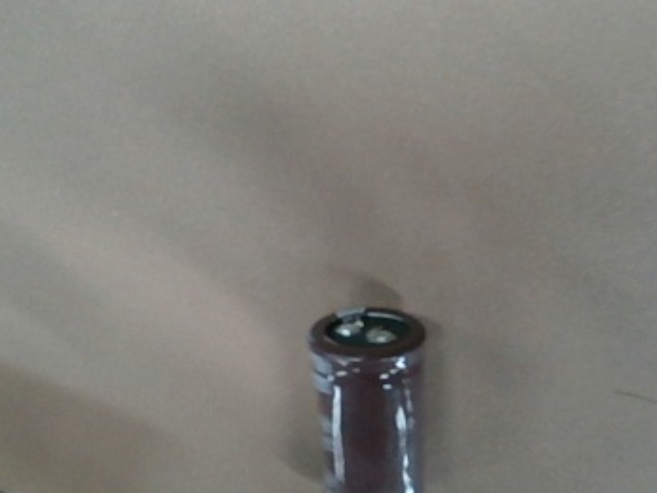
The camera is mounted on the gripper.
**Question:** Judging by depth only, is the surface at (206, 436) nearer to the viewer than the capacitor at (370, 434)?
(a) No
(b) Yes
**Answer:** a

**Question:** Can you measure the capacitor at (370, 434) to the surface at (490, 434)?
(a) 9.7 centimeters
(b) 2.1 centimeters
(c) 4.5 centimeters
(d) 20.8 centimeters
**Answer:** c

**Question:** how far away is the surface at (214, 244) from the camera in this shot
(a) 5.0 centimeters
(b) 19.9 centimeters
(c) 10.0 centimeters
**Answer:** b

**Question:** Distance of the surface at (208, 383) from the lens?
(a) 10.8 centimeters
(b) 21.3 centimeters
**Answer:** b

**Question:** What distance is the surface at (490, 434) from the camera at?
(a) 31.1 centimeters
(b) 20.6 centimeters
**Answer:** b

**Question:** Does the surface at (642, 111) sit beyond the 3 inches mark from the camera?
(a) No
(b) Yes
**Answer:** b

